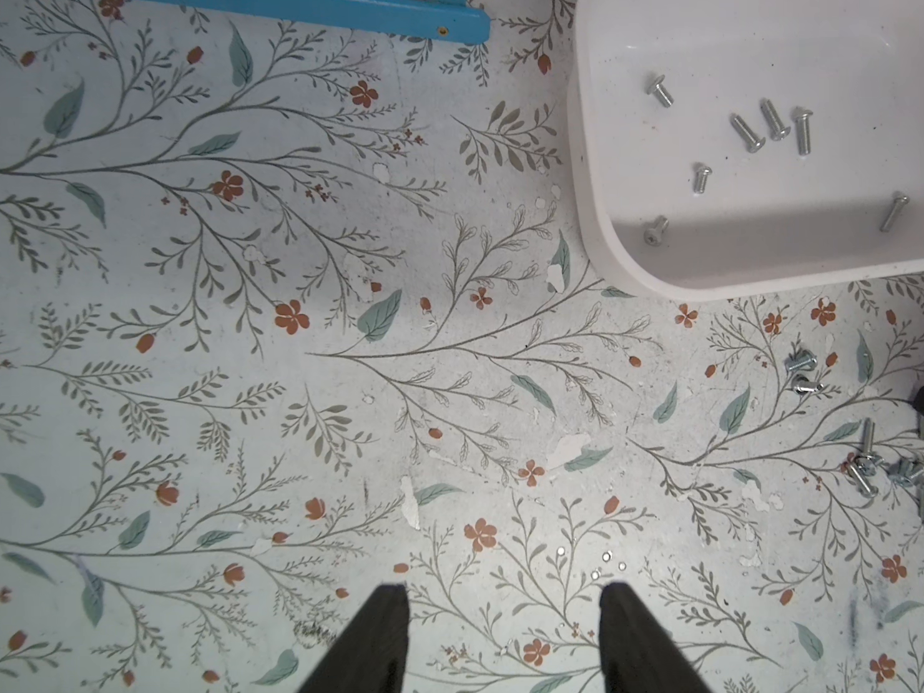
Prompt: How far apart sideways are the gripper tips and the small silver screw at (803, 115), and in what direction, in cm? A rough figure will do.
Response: 18 centimetres right

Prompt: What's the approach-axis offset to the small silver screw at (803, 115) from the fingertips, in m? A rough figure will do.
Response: 0.23 metres

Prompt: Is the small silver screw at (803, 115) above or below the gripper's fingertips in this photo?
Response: above

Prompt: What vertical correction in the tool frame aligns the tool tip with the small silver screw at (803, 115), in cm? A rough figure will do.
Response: 10 centimetres up

